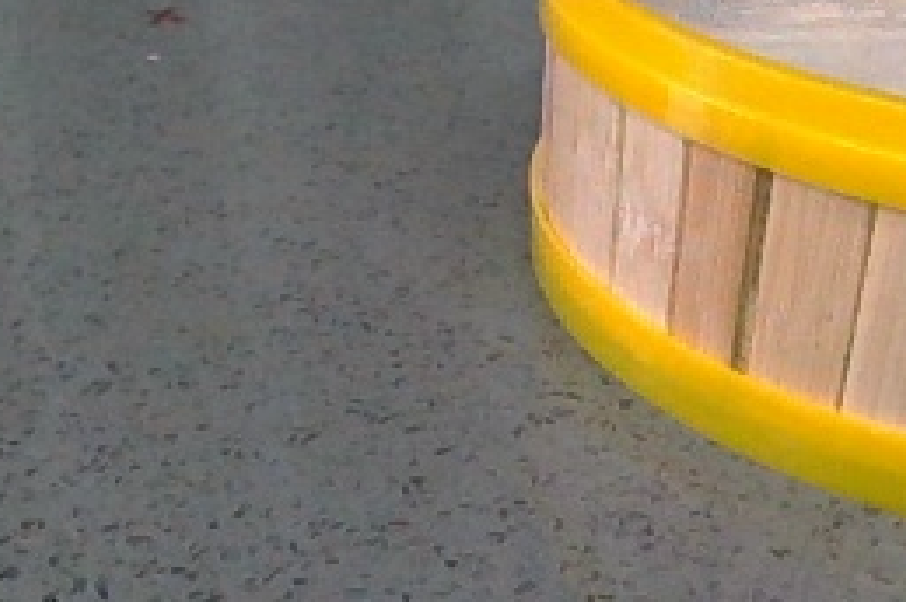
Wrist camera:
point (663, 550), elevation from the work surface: 0 millimeters
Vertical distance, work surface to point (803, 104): 64 millimeters
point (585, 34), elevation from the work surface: 60 millimeters
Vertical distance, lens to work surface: 135 millimeters
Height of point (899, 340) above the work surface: 31 millimeters
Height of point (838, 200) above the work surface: 51 millimeters
